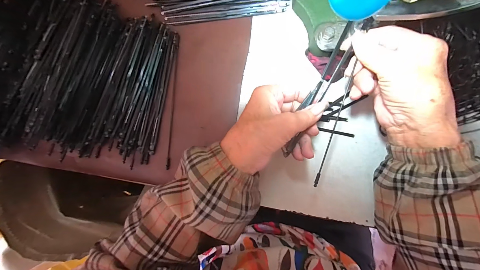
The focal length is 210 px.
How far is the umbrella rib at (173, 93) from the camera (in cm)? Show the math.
Opposite edges: (177, 33), (168, 169)
Real size ~ 20.3 cm
Size in pixels = sqrt((177 - 168)**2 + (169 - 33)**2) = 136 px
Depth = focal length * real size / size in pixels = 210 * 20.3 / 136 = 31.3 cm
